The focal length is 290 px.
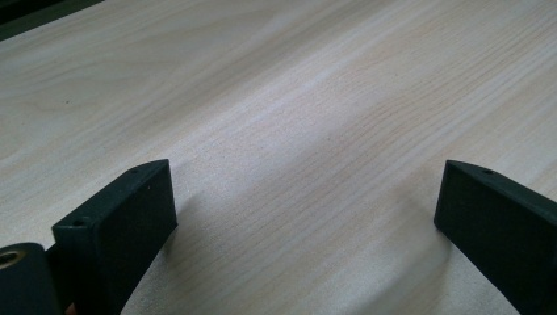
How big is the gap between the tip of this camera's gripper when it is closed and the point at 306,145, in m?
0.055

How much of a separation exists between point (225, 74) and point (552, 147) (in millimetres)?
204

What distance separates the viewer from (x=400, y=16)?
0.724 ft

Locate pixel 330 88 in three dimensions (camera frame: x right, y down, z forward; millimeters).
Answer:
(35, -45, 186)

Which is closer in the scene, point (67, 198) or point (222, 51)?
point (67, 198)

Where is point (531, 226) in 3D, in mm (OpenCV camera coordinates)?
(62, 17, 68)

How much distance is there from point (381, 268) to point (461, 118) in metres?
0.109

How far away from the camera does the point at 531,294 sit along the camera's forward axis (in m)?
0.070

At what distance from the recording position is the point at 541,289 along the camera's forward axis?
0.228ft

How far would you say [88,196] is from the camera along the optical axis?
148mm

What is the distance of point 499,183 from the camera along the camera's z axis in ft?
0.264

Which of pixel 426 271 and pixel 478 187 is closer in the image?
pixel 478 187

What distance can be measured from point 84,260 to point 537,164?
0.706 ft

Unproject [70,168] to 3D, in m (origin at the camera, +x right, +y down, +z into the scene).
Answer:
(-0.115, 0.006, 0.156)

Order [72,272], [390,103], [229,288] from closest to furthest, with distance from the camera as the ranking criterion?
[72,272]
[229,288]
[390,103]

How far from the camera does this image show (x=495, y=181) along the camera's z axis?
0.265 ft

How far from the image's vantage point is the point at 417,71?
0.635 feet

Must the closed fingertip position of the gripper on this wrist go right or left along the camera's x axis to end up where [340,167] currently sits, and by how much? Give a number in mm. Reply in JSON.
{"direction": "right", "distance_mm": 25}

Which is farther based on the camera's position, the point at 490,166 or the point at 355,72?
the point at 355,72

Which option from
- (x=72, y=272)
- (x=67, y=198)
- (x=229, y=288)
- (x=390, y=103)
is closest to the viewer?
(x=72, y=272)

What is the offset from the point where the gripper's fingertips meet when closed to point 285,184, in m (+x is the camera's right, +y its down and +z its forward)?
(-0.006, 0.008, 0.041)

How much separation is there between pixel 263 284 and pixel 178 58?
0.513 ft

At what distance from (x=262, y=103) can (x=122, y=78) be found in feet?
0.313

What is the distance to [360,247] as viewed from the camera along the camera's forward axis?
13.7cm

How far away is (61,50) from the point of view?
7.84 inches

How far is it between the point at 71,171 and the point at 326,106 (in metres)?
0.151

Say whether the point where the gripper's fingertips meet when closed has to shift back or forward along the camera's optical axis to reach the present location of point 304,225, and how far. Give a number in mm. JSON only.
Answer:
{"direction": "forward", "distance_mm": 30}
